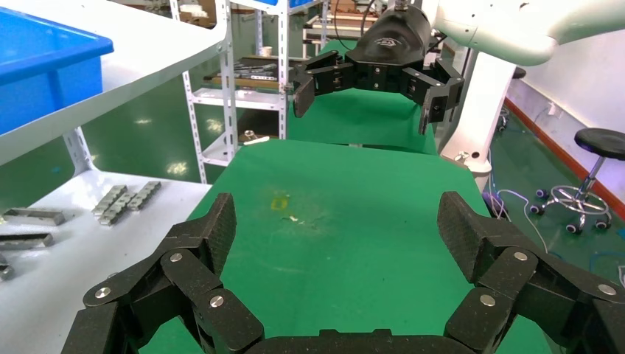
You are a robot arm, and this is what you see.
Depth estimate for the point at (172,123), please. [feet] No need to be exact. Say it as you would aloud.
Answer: nine feet
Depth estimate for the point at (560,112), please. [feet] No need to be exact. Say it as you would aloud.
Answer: eight feet
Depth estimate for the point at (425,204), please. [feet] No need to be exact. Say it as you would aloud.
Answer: two feet
